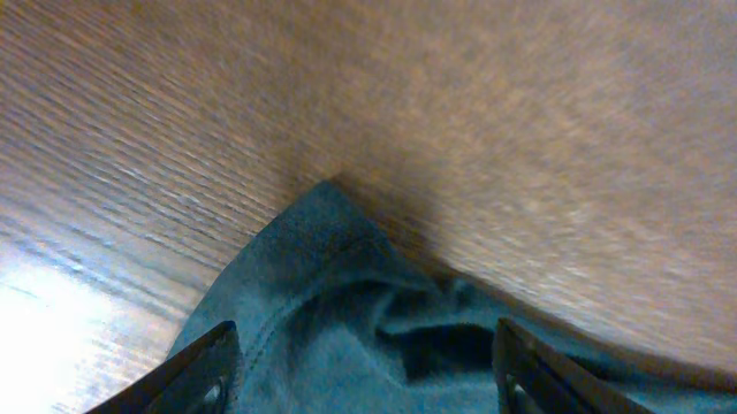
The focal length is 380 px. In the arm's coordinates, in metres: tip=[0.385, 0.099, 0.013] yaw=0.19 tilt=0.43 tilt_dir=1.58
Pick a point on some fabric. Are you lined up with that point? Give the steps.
Fabric: pixel (366, 338)
Where the gripper would land: (361, 313)
Offset right in the image ≈ 0.001 m
Offset up in the image ≈ -0.008 m
Image right, in the arm's axes = (cos(yaw), sin(yaw)) = (cos(0.19), sin(0.19)) = (0.982, 0.189)
Image up, in the arm's axes = (-sin(yaw), cos(yaw)) = (-0.189, 0.982)
Move = offset right * image right + offset up * image up = 0.001 * (0.982, 0.189) + (-0.008) * (-0.189, 0.982) = (0.002, -0.008) m
Target = tip + move = (0.385, 0.099) + (0.002, -0.008) = (0.387, 0.091) m
Length of the move = sqrt(0.002^2 + (-0.008)^2) = 0.008 m
Lined up (within 0.02 m)? 0.008 < 0.02, so yes
